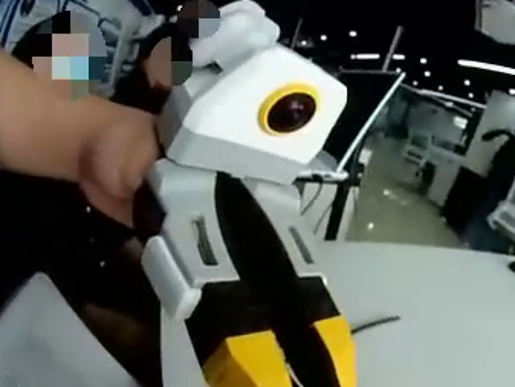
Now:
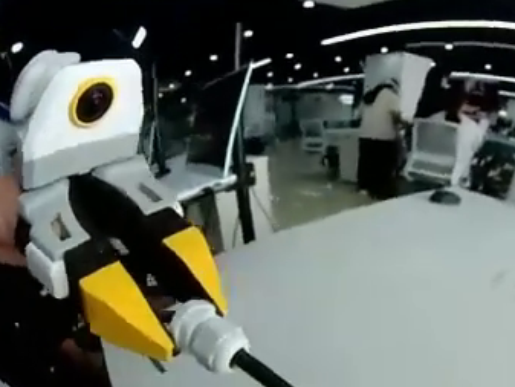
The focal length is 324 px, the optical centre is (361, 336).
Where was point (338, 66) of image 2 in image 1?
[464, 89]
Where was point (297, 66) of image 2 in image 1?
[426, 73]
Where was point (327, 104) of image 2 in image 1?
[440, 120]
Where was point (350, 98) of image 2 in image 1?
[463, 123]
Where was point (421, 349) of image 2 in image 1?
out of view
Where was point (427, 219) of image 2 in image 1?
[501, 287]
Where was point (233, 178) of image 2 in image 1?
[343, 175]
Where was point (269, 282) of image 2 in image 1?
[342, 293]
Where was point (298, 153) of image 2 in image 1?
[397, 156]
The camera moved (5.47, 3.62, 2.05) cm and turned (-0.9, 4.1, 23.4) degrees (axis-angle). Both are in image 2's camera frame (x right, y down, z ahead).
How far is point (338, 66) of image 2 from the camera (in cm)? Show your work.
Same point in image 1: (464, 89)
Lens distortion: too large to triangulate
Depth ≈ 407.6 cm
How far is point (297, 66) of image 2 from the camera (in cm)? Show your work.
Same point in image 1: (426, 73)
Lens distortion: too large to triangulate
Depth ≈ 376.8 cm
